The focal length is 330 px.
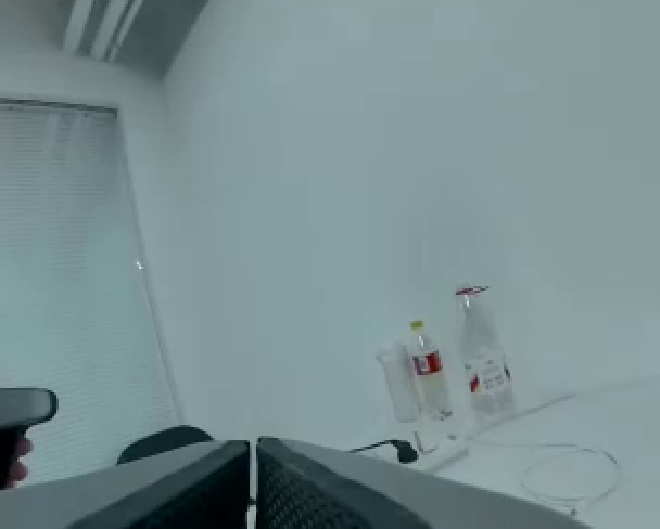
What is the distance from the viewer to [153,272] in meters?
1.287

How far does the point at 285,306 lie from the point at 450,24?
0.944 m

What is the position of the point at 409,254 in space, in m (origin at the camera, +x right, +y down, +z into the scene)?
(0.200, -0.025, 0.839)

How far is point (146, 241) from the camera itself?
51.46 inches

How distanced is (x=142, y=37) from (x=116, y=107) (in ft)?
2.170

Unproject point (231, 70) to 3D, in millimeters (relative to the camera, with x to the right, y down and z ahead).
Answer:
(-381, -817, 1215)

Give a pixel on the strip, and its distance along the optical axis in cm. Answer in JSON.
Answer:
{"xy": [443, 454], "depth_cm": 58.4}

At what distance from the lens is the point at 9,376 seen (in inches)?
31.08

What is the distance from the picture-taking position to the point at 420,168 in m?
0.808

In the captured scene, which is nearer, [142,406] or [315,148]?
[315,148]

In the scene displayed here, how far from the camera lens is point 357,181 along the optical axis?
914 millimetres

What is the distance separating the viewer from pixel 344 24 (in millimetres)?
891

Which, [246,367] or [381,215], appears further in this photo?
[246,367]

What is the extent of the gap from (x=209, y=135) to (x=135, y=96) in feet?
2.119

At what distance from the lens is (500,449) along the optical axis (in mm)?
549

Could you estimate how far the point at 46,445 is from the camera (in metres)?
0.807

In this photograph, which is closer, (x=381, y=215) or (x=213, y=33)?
(x=381, y=215)

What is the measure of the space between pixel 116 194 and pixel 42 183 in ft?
1.107
